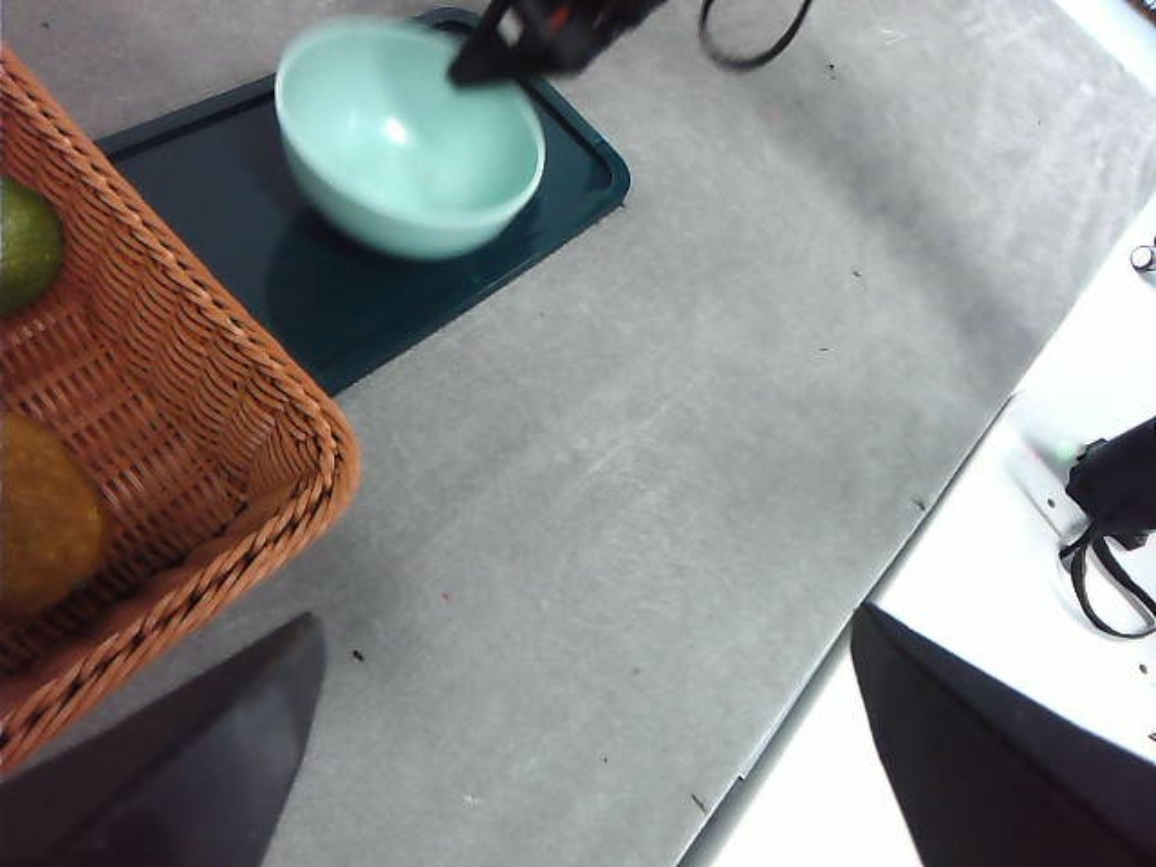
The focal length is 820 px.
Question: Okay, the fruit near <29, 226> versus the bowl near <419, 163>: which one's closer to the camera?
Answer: the fruit

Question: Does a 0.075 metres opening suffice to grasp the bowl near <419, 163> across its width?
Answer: no

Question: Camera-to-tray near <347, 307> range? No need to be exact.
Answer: 0.40 metres

